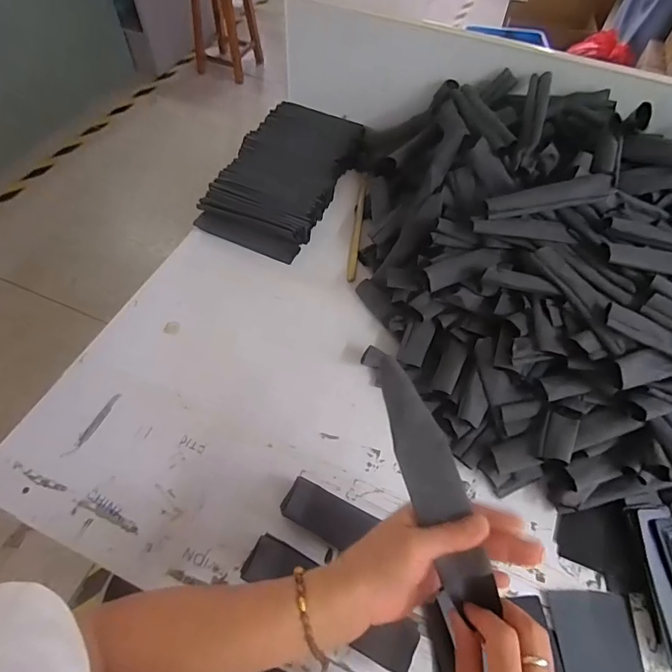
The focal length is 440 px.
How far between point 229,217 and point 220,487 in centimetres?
47.3

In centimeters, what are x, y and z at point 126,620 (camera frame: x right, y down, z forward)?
(-16.3, 22.2, 34.0)

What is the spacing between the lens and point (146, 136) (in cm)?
212.0

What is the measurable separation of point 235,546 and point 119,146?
211.4cm

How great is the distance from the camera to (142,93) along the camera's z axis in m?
2.42

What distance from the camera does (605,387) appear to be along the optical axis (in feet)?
1.82

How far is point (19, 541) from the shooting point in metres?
1.20

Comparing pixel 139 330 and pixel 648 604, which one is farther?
pixel 139 330

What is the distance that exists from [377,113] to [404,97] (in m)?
0.07

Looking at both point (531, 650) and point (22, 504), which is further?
point (22, 504)

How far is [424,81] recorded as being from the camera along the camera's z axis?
2.641 feet

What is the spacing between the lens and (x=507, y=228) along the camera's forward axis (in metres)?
0.61

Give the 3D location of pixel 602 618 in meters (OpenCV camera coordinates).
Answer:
(0.297, 0.315, 0.486)

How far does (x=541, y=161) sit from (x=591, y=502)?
18.70 inches

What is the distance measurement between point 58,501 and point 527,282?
2.153 ft

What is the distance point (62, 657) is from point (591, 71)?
917mm

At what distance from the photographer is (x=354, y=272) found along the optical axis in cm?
75.0

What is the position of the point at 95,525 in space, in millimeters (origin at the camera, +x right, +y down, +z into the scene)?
(-284, 225, 515)

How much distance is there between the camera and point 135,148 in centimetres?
205.9

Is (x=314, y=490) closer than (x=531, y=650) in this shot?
No

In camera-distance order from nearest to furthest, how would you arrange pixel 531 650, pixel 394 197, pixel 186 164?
pixel 531 650, pixel 394 197, pixel 186 164

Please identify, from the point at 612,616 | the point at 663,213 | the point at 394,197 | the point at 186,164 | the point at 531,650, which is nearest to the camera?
the point at 531,650

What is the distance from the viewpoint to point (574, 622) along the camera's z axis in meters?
0.48
